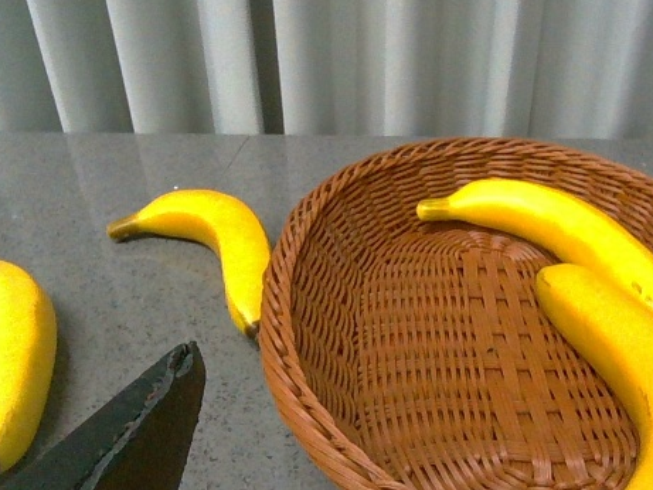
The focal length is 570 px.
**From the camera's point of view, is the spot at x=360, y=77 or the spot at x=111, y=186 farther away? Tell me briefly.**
The spot at x=360, y=77, I'd say.

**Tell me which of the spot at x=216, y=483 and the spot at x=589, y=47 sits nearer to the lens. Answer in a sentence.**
The spot at x=216, y=483 is nearer.

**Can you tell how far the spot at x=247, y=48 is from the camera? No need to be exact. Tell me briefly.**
Close to 601 mm.

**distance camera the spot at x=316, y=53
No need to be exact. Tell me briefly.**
Somewhere near 614 mm.

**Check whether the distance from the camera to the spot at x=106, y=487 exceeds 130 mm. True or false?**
false

